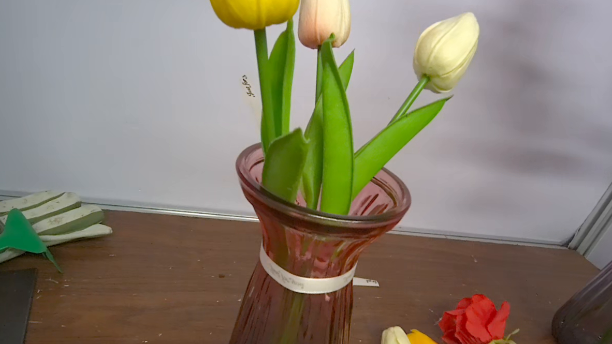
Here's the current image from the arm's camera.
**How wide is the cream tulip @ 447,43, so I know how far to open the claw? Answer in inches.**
1.3 in

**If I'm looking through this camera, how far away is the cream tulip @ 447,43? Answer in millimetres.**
207 mm

